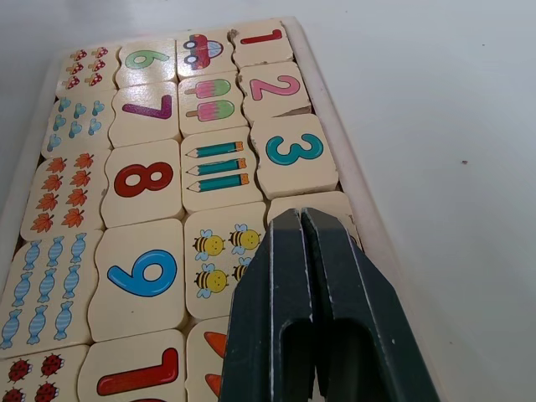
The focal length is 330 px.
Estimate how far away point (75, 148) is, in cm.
13.0
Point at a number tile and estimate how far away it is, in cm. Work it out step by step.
Pixel: (274, 90)
Edges: (245, 95), (304, 85)
Apparent span = √((304 − 245)² + (95 − 85)²) = 60 px
True span ≈ 2.6 cm
Depth = focal length × true span ÷ apparent span = 330 × 2.6 ÷ 60 = 14.3 cm
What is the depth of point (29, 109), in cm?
15.1
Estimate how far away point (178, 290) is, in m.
0.097
